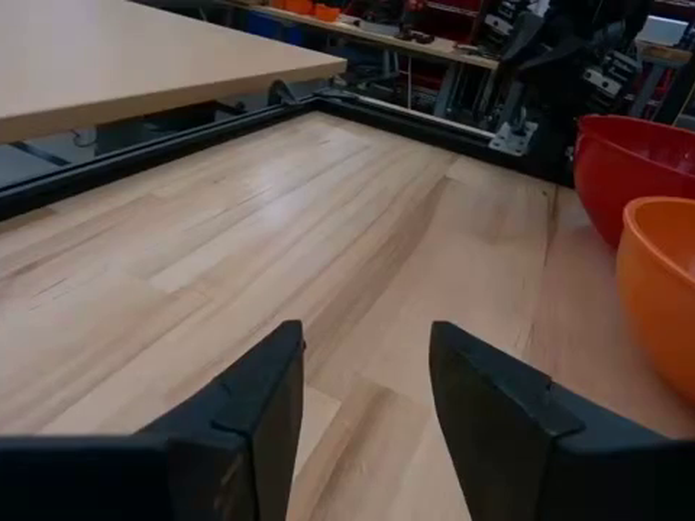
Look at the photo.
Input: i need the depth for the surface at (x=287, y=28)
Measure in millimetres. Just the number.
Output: 3107
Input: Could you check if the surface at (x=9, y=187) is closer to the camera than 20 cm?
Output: No.
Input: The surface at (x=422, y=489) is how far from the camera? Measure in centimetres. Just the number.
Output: 22.7
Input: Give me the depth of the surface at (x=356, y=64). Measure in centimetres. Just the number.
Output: 349.4
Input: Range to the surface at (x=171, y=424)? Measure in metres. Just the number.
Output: 0.061
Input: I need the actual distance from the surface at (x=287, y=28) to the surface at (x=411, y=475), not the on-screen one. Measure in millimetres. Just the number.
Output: 3343
